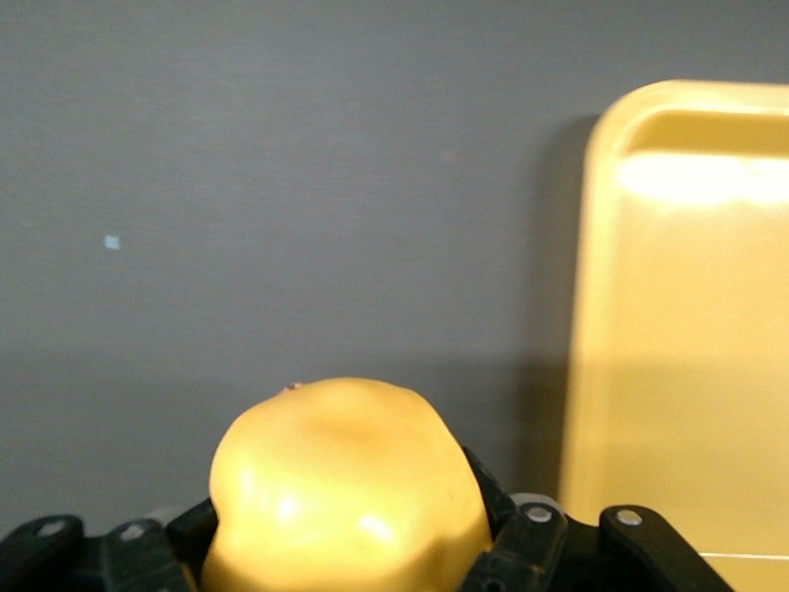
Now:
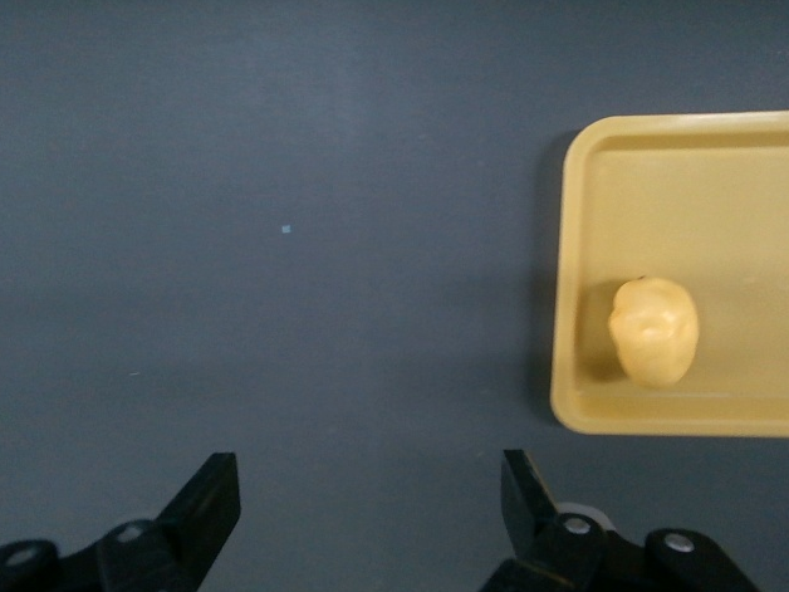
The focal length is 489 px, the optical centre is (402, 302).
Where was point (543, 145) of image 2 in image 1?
[549, 132]
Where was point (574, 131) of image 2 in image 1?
[601, 110]
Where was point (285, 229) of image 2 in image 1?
[111, 242]
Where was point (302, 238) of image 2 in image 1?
[139, 259]
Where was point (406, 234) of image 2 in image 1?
[319, 263]
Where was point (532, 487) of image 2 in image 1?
on the gripper
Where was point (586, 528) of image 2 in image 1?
on the gripper
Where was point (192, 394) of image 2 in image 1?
out of view
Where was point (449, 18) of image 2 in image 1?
out of view
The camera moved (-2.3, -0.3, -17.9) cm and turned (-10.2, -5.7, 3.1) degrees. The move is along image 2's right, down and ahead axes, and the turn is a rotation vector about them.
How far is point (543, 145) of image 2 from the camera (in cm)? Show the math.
Match in image 1: (549, 132)
Lens distortion: small
Without the rotation = (549, 132) rotated by (10.2, 5.7, -3.1) degrees = (606, 8)
Parallax in y = 8 − 145 = -137 px
Pixels from centre = 8 − 302 = -294 px
Depth = (focal length × move down − pixels from centre × move ahead) ÷ parallax = (489 × (-0.3) − (-294) × (-17.9)) ÷ (-137) = (-146.7 − 5262.6) ÷ (-137) = -5409.3 ÷ (-137) = 39.5 cm
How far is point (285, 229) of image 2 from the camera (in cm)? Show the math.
Match in image 1: (111, 242)
Lens distortion: small
Without the rotation = (111, 242) rotated by (10.2, 5.7, -3.1) degrees = (160, 171)
Parallax in x = 160 − 285 = -125 px
Pixels from centre = 160 − 402 = -242 px
Depth = (focal length × move right − pixels from centre × move ahead) ÷ parallax = (489 × (-2.3) − (-242) × (-17.9)) ÷ (-125) = (-1124.7 − 4331.8) ÷ (-125) = -5456.5 ÷ (-125) = 43.7 cm
